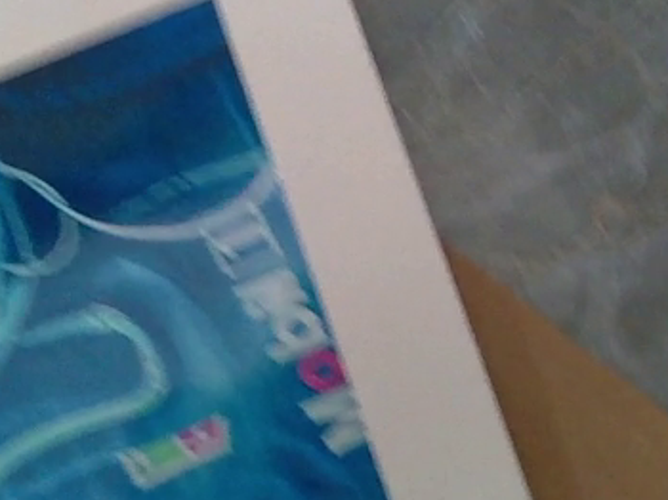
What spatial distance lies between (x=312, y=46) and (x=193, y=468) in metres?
0.088

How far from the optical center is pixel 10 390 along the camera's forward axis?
150 mm

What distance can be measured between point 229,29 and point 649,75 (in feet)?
0.273

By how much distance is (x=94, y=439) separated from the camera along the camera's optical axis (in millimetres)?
149

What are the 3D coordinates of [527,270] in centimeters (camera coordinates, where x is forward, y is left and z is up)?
(14.8, -3.8, -0.4)

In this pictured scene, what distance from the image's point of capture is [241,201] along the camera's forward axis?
0.492 ft

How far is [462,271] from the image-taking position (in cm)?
14.8

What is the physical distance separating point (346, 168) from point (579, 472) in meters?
0.074

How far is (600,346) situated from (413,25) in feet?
0.240

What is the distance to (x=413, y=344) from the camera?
0.147 m

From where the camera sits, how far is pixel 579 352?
0.479 ft

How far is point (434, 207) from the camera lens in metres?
0.150

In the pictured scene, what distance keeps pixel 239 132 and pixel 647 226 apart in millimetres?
82

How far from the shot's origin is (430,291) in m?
0.147

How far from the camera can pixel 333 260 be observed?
148 mm

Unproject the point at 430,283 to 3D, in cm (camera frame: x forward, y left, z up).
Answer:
(14.7, -1.9, -0.7)

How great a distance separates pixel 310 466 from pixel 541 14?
3.95 inches

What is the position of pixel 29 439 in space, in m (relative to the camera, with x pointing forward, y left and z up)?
(0.150, 0.063, -0.039)
